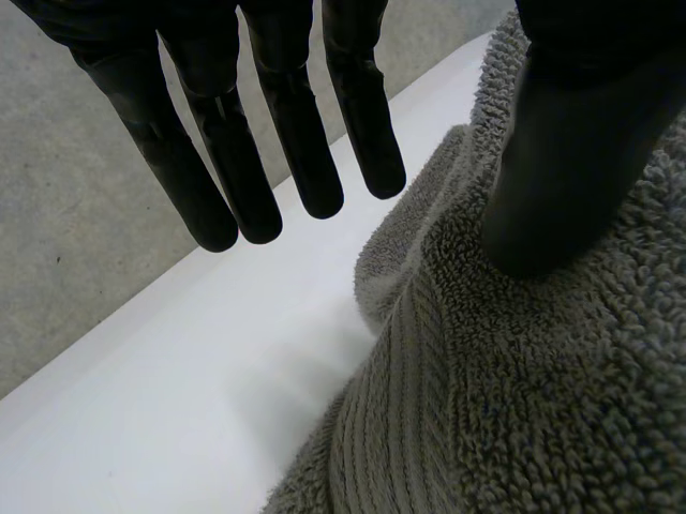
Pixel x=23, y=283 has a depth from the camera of 53.2 centimeters.
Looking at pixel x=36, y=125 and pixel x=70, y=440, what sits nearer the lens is pixel x=70, y=440.
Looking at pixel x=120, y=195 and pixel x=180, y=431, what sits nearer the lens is pixel x=180, y=431.
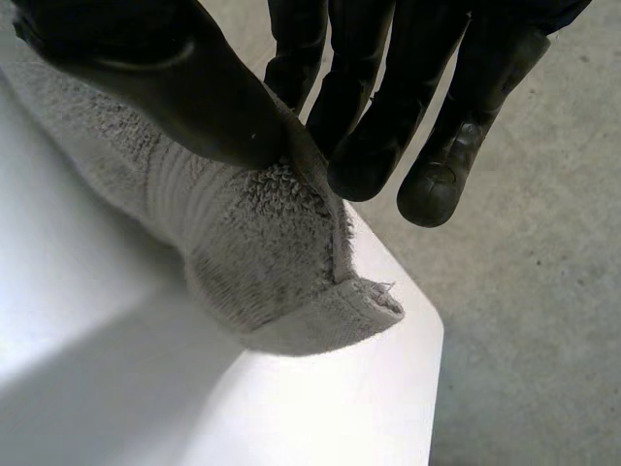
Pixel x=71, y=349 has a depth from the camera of 26.1 centimeters.
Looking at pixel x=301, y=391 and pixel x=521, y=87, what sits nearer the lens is pixel x=301, y=391.
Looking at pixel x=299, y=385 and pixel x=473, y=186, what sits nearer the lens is pixel x=299, y=385.
